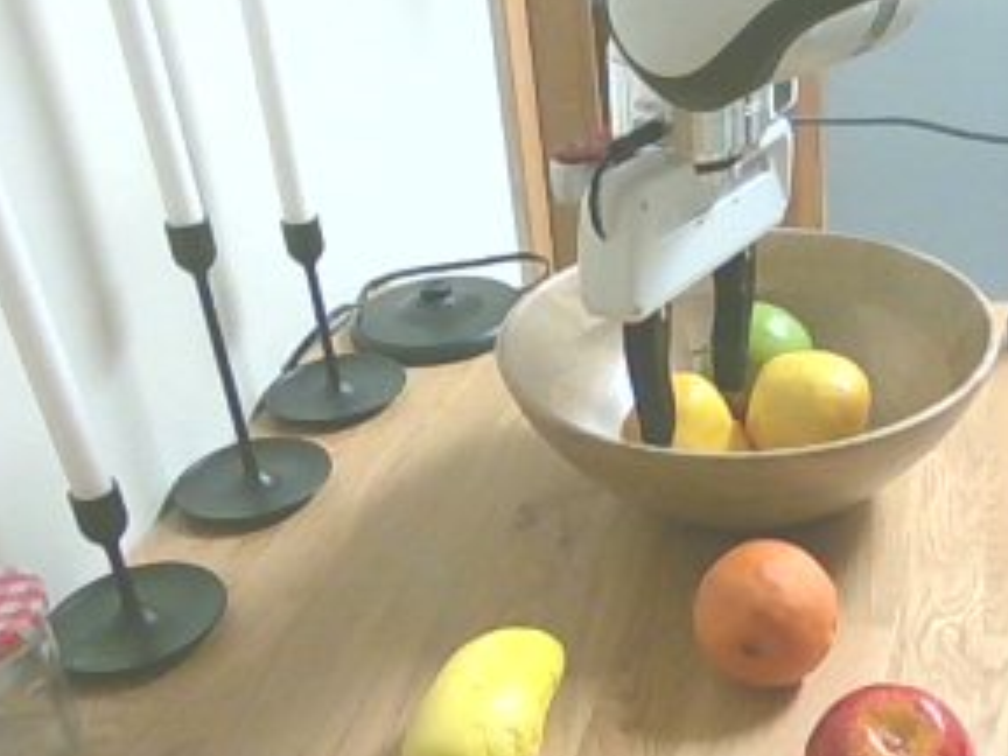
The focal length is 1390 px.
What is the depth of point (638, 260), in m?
0.726
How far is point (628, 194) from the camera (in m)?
0.715
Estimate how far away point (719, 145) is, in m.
0.747
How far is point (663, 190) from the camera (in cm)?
73.4
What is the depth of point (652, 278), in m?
0.743
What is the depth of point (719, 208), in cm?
79.7
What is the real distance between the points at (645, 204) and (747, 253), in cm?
14.9
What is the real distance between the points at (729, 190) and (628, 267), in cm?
11.8
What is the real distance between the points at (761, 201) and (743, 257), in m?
0.036
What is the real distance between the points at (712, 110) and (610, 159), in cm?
9.4
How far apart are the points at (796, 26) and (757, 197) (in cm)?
25.8
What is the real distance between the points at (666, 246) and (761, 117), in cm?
9.0
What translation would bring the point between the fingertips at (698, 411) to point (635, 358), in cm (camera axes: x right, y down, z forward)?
-3.8, -3.0, -6.6
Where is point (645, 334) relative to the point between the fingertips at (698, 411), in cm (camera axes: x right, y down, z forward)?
-3.2, -4.3, -8.2
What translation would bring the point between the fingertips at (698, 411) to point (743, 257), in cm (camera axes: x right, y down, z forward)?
2.8, -9.4, -1.0
